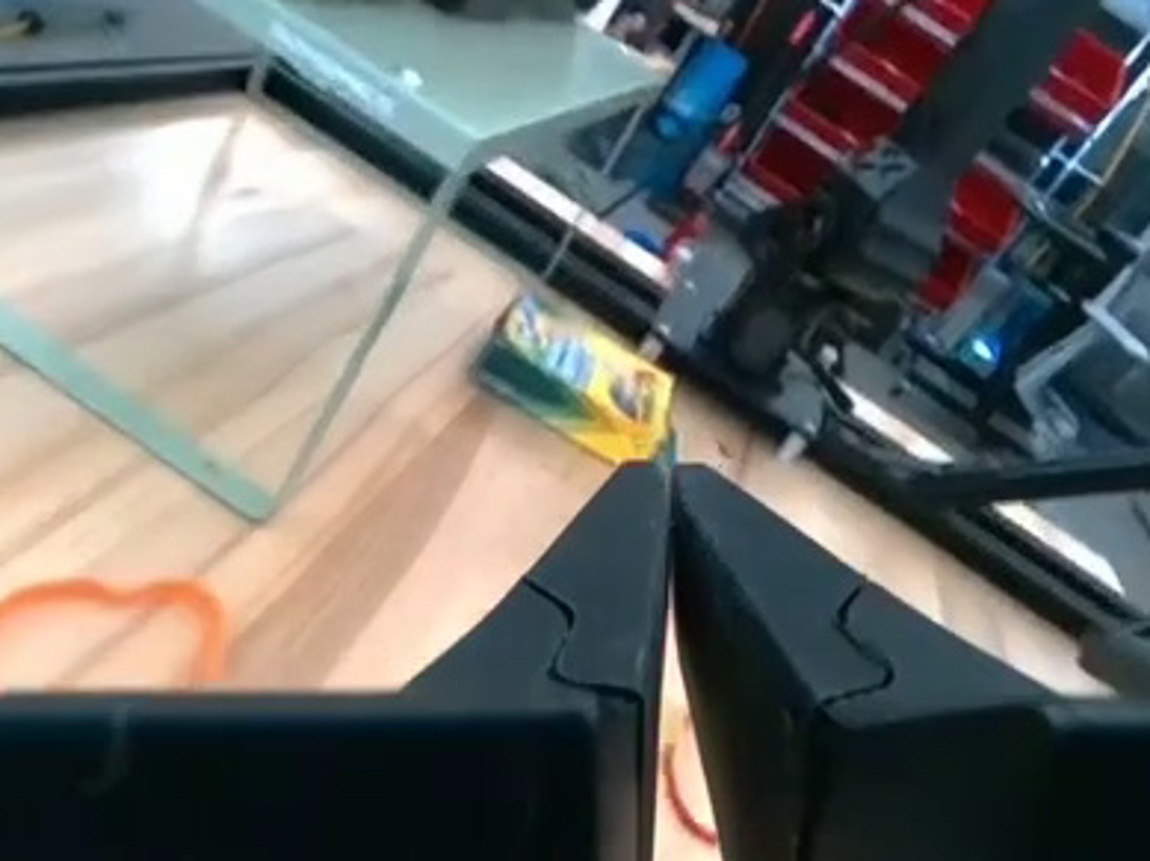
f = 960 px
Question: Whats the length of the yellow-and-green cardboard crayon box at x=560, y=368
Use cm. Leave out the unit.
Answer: 10.2

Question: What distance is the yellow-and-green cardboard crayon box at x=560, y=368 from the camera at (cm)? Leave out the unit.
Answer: 47.5

